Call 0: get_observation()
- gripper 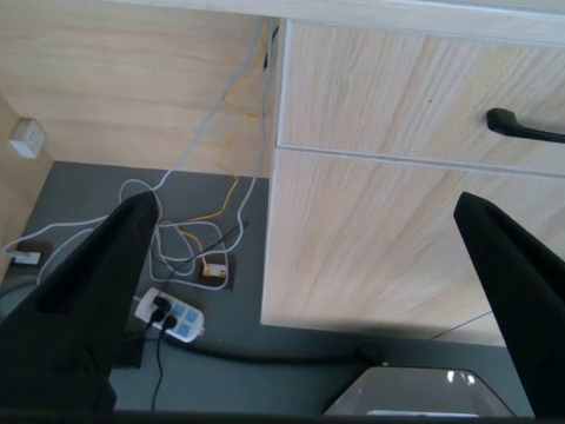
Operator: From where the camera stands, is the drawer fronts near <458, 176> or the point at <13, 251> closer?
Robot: The drawer fronts near <458, 176>.
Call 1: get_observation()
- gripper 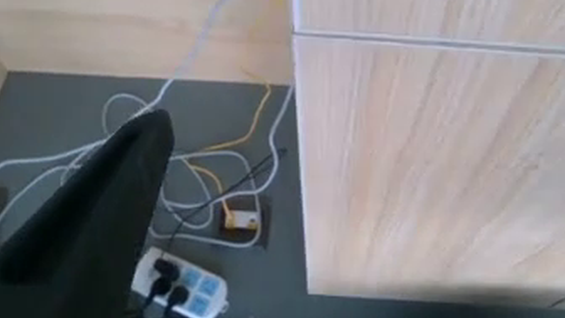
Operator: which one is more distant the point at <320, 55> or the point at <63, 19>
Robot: The point at <63, 19>.
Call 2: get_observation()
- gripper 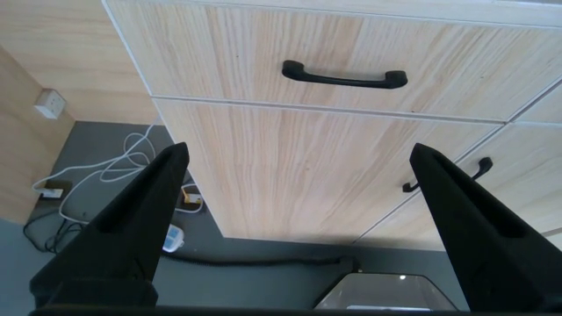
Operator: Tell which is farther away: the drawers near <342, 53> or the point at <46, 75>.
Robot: The point at <46, 75>.
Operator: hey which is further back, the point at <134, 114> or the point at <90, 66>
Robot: The point at <134, 114>.
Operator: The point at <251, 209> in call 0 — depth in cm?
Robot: Approx. 111.1 cm.
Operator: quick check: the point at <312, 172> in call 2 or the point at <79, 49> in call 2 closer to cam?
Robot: The point at <312, 172> in call 2.
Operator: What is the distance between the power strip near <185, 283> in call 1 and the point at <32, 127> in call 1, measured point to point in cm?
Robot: Approx. 44.1 cm.
